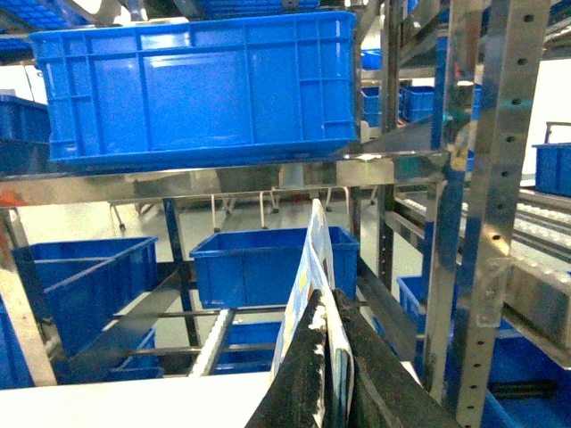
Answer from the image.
When you look at this picture and think about how far things are from the camera, which would you say is nearer, the large blue bin @ (x=196, y=85) or the spot at pixel (x=28, y=374)?
Answer: The large blue bin @ (x=196, y=85)
In this picture, how far from the camera is the spot at pixel (x=432, y=204), in cm?
Answer: 52.1 centimetres
what is distance of the spot at pixel (x=525, y=305) to the camera
Report lengths in cm.
Answer: 53.5 centimetres
Out of the spot at pixel (x=28, y=283) and the spot at pixel (x=311, y=388), which one is the farther away?
Answer: The spot at pixel (x=28, y=283)
Of the spot at pixel (x=121, y=160) and the spot at pixel (x=367, y=275), which lies nearer to the camera?
Answer: The spot at pixel (x=121, y=160)
